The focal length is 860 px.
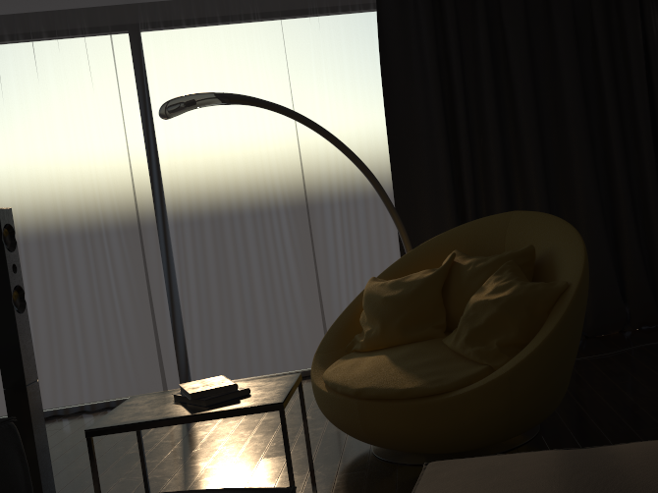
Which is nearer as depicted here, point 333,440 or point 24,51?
point 333,440

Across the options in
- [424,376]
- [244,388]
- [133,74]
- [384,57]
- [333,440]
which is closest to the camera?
[244,388]

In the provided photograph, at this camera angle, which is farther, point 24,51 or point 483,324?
point 24,51

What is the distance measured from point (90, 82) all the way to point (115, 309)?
1.49 m

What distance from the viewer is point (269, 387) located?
300 cm

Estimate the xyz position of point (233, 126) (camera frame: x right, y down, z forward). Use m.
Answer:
(-0.62, -0.80, 5.94)

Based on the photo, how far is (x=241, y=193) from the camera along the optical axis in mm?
5946

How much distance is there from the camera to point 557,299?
3549mm

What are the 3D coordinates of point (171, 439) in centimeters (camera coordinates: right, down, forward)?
(-84, 105, 491)

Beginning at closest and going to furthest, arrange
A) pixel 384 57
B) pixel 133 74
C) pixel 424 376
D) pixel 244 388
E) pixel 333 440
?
pixel 244 388, pixel 424 376, pixel 333 440, pixel 384 57, pixel 133 74

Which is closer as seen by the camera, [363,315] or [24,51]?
[363,315]

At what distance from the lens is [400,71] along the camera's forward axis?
5.62 meters

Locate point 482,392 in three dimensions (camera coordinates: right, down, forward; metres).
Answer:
(0.59, 0.57, 3.32)

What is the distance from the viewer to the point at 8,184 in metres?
6.01

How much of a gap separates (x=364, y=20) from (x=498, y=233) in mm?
2305

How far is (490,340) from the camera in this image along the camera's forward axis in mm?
3580

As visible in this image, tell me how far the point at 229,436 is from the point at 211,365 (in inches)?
51.0

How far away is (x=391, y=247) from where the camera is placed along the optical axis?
599 cm

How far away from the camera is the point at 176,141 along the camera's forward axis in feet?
19.6

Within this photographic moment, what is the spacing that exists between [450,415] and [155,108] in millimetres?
3370

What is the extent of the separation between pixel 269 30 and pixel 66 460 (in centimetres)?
295

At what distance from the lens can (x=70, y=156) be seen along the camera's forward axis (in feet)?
19.7

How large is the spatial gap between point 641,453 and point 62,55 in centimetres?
489
